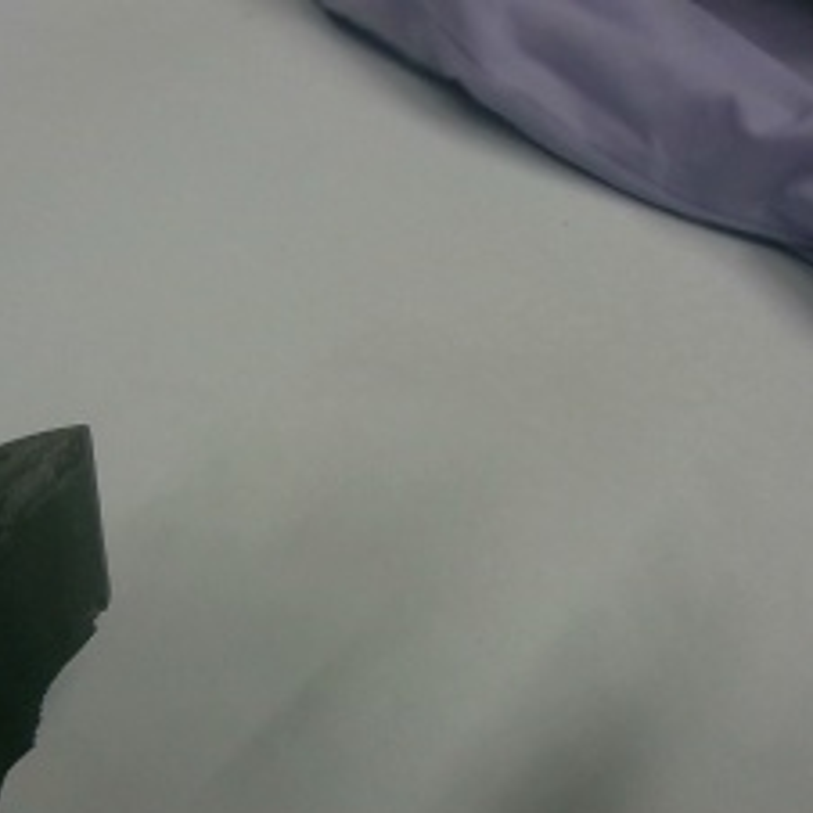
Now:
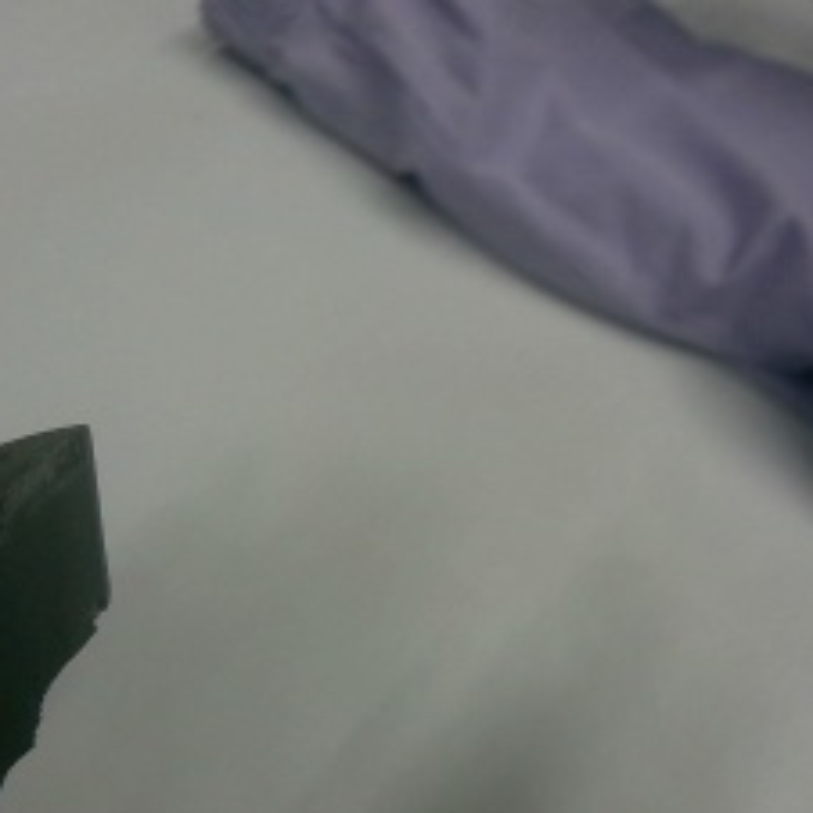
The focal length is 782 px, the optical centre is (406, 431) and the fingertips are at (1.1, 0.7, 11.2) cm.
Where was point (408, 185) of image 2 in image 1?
[454, 90]
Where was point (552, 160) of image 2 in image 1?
[587, 50]
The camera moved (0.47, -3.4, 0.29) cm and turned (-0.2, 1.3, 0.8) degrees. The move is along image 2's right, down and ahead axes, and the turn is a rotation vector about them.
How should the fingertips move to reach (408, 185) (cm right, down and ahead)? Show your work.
Match in image 1: (454, 90)
Lens distortion: small
Without the rotation = (454, 90) rotated by (0.2, -1.3, -0.8) degrees = (431, 87)
Shift in y = 87 - 185 = -98 px
Pixels from centre = 87 - 431 = -344 px
Depth = (focal length × move down - pixels from centre × move ahead) / shift = (782 × (-3.4) - (-344) × 0.29) / (-98) = (-2658.8 - (-99.76)) / (-98) = -2559.04 / (-98) = 26.1 cm
Right of the camera = (x - centre x) × depth / focal length = (408 - 406) × 26.1 / 782 = 0.1 cm
Down from the camera = (y - centre y) × depth / focal length = (185 - 431) × 26.1 / 782 = -8.2 cm
Offset = (right, down, depth) - fingertips = (0.1, -8.2, 26.1) - (1.1, 0.7, 11.2) = (-1.0, -8.9, 14.9) cm
Between the fingers? no
